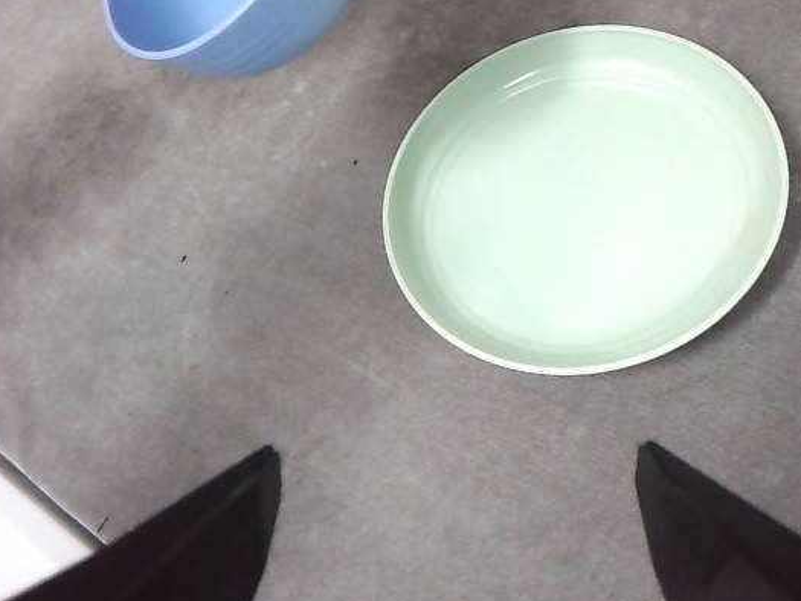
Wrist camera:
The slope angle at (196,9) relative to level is 45°.
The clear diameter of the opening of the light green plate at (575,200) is 0.191 m.
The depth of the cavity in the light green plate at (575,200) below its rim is 0.022 m.
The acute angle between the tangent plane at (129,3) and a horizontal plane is 57°.
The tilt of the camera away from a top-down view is 31°.
